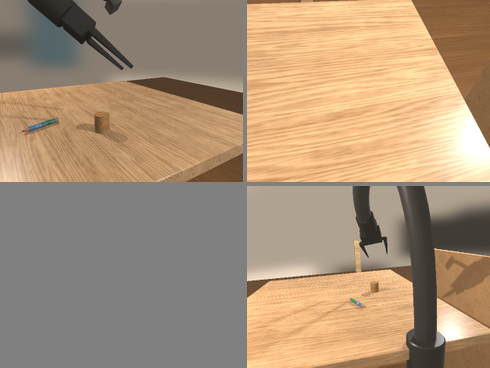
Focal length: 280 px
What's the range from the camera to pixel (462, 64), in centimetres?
162.4cm
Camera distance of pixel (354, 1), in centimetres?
48.2cm
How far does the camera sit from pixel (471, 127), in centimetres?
34.8cm
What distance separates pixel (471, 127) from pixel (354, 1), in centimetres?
28.3cm
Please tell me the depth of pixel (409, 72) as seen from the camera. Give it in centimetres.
39.6cm
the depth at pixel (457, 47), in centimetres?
171.4cm
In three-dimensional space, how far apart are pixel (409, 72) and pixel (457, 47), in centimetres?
143.1cm
